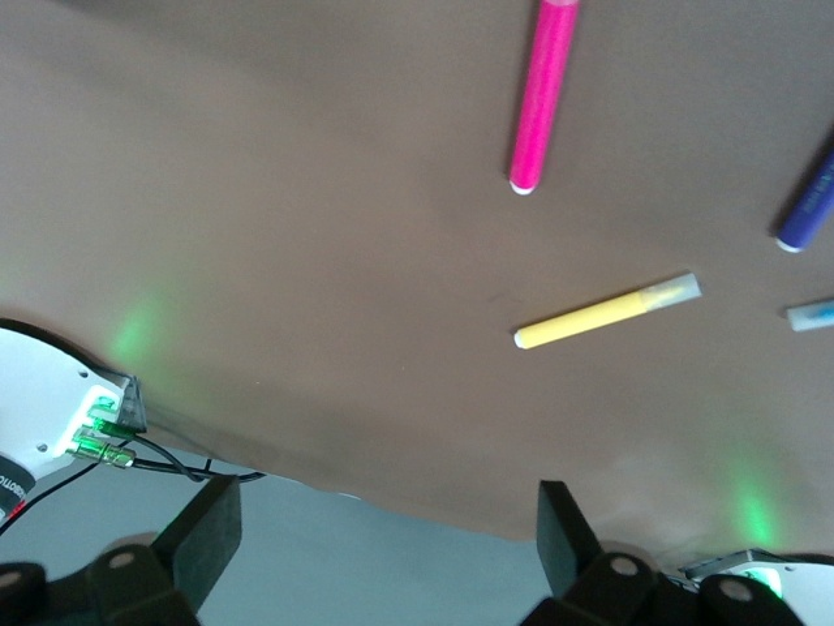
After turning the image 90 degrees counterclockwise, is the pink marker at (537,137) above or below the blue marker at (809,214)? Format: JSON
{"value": "below"}
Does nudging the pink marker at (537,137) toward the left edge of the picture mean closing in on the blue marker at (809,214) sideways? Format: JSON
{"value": "no"}
